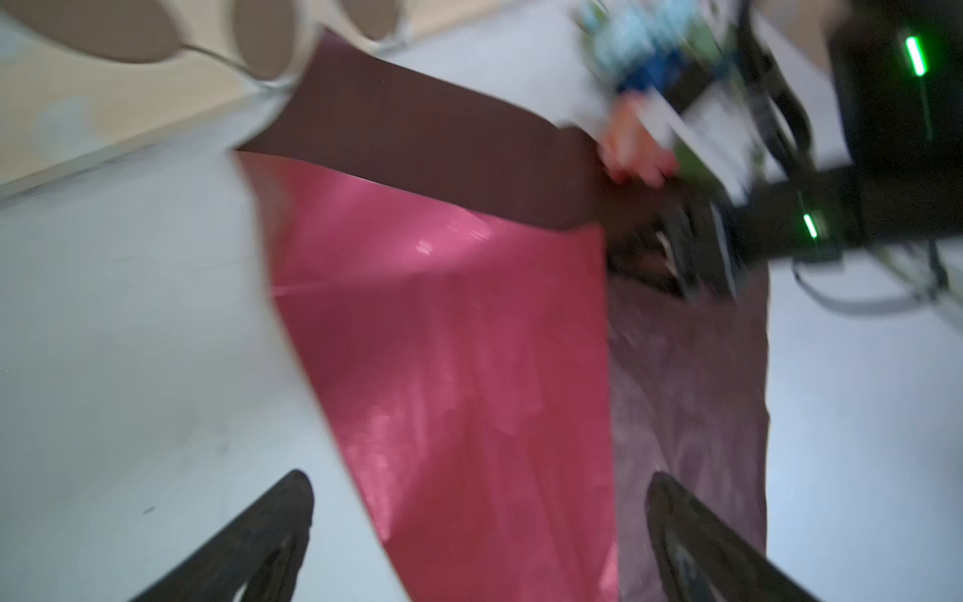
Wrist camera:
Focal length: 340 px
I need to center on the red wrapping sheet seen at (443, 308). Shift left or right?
left

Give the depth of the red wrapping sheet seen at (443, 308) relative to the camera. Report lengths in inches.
11.6 inches

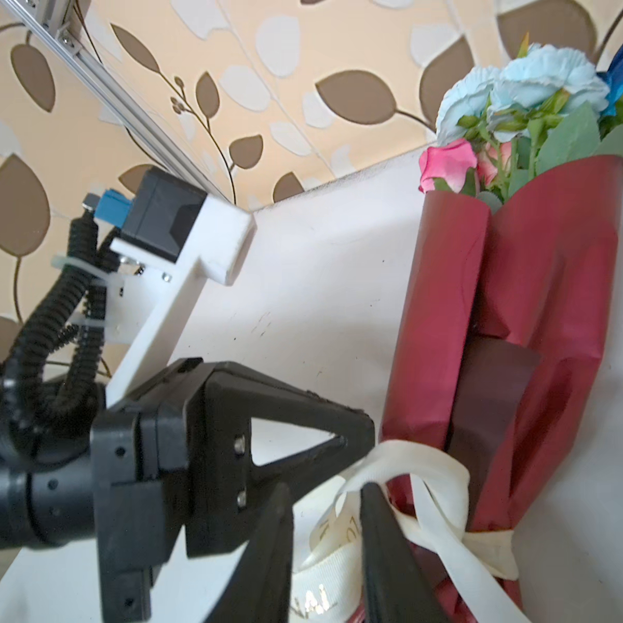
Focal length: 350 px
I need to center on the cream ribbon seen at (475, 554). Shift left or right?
right

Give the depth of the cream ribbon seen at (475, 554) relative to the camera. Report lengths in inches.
5.8 inches

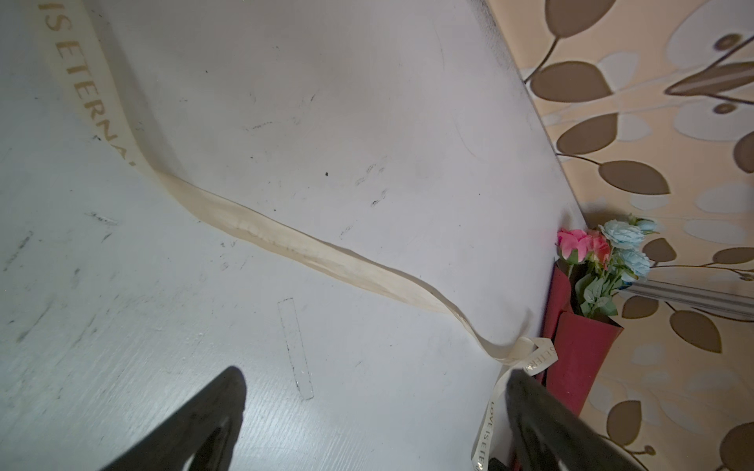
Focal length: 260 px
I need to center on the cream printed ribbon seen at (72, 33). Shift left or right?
left

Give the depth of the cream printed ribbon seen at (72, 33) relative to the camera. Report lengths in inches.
5.4 inches

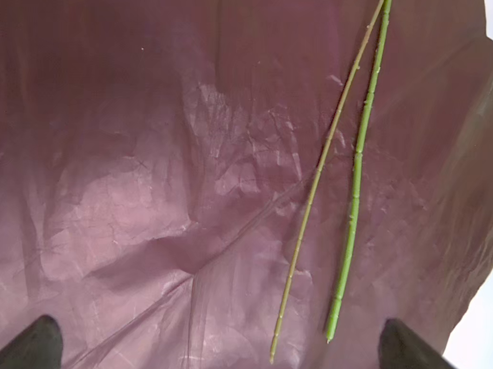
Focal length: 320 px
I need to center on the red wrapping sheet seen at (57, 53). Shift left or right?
left

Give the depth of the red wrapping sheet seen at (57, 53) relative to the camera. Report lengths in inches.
6.2 inches

